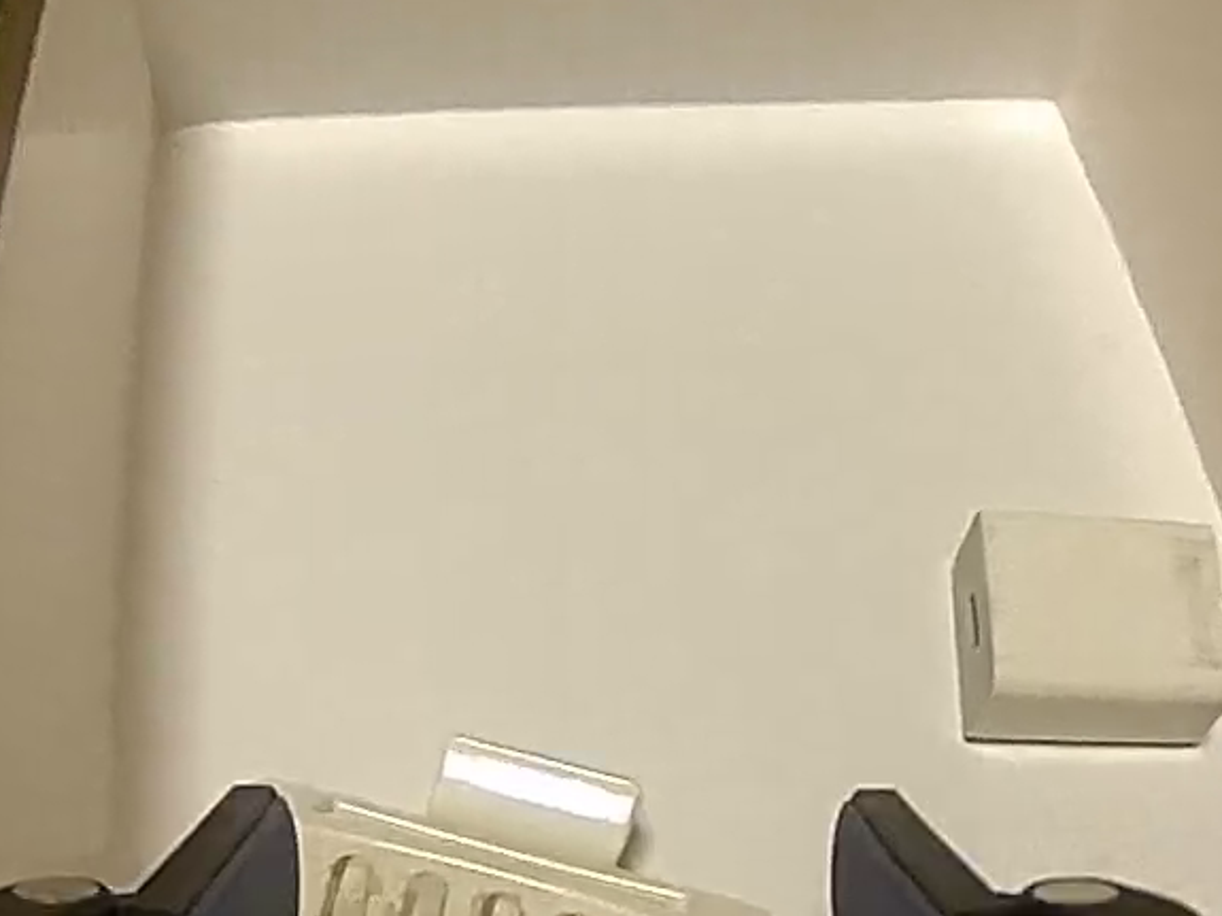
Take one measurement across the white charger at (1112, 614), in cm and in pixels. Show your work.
Physical size ≈ 4.5 cm
Edges: (1109, 742), (1115, 518)
Size in pixels = sqrt((1115 - 1109)^2 + (742 - 518)^2) = 224 px
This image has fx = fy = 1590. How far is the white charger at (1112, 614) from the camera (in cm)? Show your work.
Distance = focal length * physical size / size in pixels = 1590 * 4.5 / 224 = 31.9 cm
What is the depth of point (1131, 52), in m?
0.369
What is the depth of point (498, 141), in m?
0.400
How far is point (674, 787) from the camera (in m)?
0.302
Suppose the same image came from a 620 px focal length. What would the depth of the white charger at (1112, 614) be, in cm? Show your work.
Distance = focal length * physical size / size in pixels = 620 * 4.5 / 224 = 12.5 cm
